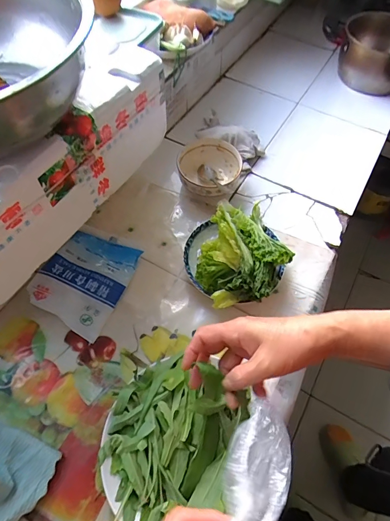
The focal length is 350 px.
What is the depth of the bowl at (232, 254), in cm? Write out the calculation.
Edge pixels: (212, 216), (269, 296)
Physical size ≈ 14.7 cm
Size in the image = √((269 - 212)² + (296 - 216)²) = 98 px
Depth = focal length × physical size / size in the image = 350 × 14.7 / 98 = 52.5 cm
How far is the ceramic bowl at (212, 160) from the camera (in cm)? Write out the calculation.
Edge pixels: (176, 165), (242, 165)
Physical size ≈ 11.7 cm
Size in the image = 242 - 176 = 66 px
Depth = focal length × physical size / size in the image = 350 × 11.7 / 66 = 62.0 cm
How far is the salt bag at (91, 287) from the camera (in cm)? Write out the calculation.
Edge pixels: (137, 249), (84, 339)
Physical size ≈ 15.5 cm
Size in the image = √((137 - 84)² + (339 - 249)²) = 104 px
Depth = focal length × physical size / size in the image = 350 × 15.5 / 104 = 52.2 cm
